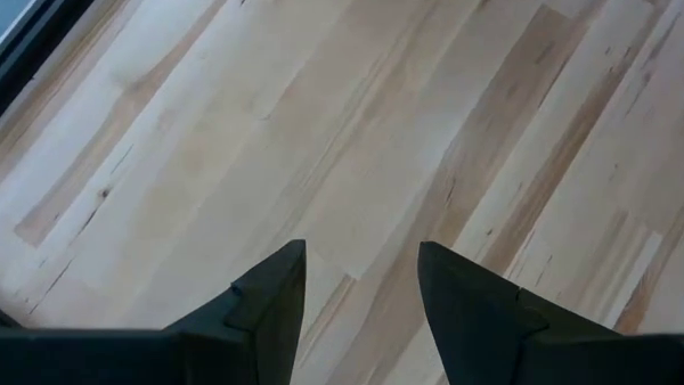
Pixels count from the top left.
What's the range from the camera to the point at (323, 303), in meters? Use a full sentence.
The depth of the point at (323, 303) is 0.281 m.

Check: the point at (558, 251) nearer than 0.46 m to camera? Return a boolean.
true

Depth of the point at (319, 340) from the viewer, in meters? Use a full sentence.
The camera sees the point at (319, 340) at a depth of 0.278 m.

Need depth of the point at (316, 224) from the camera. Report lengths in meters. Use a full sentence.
From the viewpoint of this photo, the point at (316, 224) is 0.289 m away.

